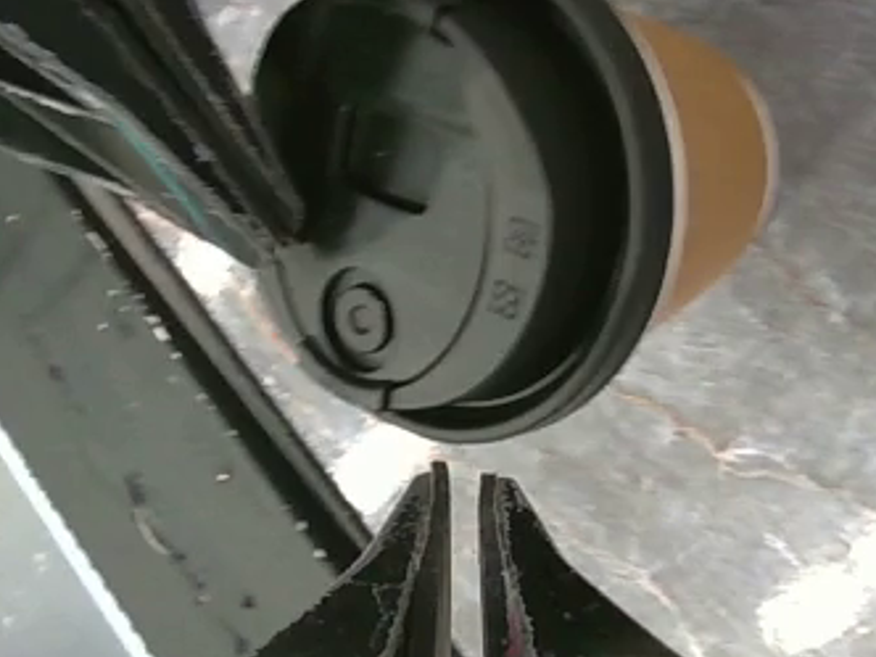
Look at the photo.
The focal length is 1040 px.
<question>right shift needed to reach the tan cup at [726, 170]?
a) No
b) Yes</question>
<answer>b</answer>
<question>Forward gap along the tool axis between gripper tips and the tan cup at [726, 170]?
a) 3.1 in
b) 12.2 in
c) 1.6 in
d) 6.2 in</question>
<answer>a</answer>
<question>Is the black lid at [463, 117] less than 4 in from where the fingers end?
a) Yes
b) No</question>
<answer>a</answer>
